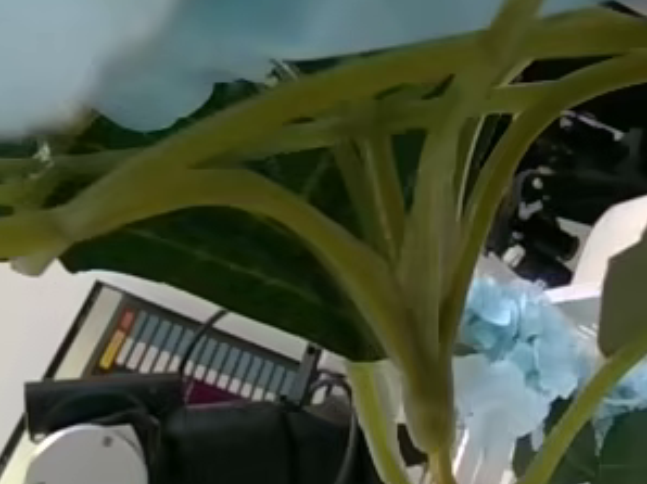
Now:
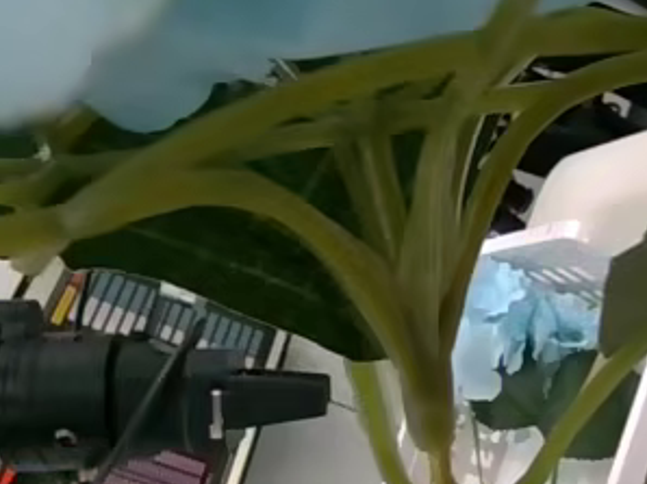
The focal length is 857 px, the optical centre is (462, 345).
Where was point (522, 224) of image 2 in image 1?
[568, 274]
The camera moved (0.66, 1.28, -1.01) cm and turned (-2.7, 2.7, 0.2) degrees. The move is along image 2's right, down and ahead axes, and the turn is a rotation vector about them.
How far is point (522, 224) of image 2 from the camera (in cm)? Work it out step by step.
In image 1: (568, 274)
Lens distortion: small
With the camera's turn undone = (568, 274) rotated by (2.7, -2.7, -0.2) degrees = (527, 233)
Shift in y = 233 - 224 = 9 px, too small to triangulate
Depth by eye ~ 113.8 cm
